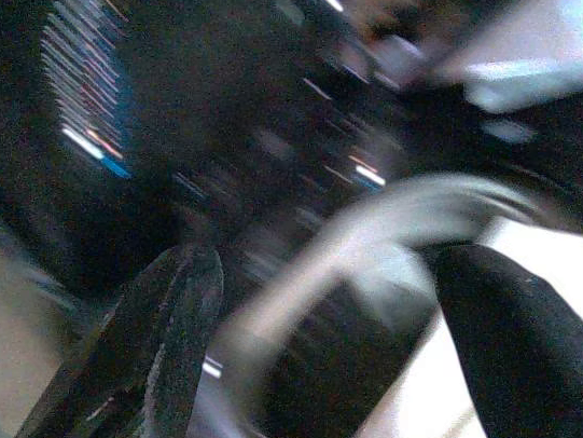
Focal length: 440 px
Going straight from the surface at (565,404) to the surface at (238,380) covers four hundred twenty-nine millimetres.
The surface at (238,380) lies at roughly four hundred fifty-five millimetres from the camera.
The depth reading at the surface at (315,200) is four hundred ninety-eight millimetres.
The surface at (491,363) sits seventy-eight millimetres from the camera.
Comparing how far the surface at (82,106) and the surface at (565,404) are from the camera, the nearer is the surface at (565,404).
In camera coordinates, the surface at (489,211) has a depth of five hundred thirty-seven millimetres.
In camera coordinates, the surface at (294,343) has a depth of four hundred ninety millimetres.
